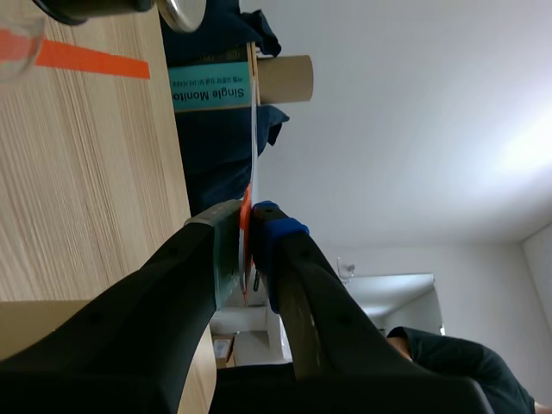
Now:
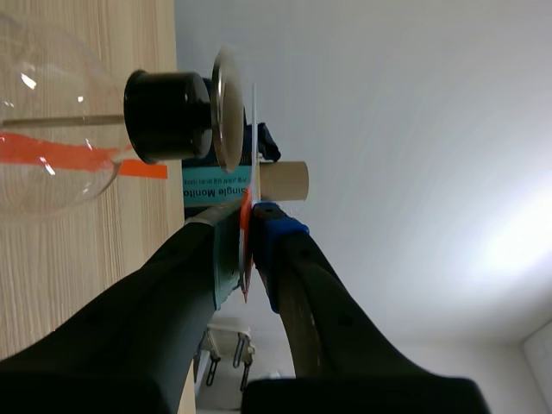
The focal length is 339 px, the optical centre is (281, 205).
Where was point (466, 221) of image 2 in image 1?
[483, 122]
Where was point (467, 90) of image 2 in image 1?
out of view
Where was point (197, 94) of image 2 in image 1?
moved
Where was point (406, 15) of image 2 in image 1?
out of view
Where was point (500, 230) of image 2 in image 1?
[519, 132]
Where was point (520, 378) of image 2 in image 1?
[516, 274]
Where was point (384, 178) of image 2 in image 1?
[397, 76]
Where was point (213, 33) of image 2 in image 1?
out of view
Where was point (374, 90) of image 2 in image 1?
out of view
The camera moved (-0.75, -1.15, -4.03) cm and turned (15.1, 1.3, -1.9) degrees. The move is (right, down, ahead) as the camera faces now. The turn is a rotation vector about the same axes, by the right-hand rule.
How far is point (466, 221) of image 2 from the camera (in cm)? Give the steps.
In image 1: (483, 122)
Lens distortion: small
With the camera's turn undone = (483, 122) rotated by (-15.1, -1.3, 1.9) degrees = (469, 220)
Disparity in x = 469 - 466 = 3 px, too small to triangulate
Depth by eye: about 147.2 cm
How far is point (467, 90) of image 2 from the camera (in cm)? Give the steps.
In image 1: out of view, so can't triangulate
Depth by eye: about 103.8 cm
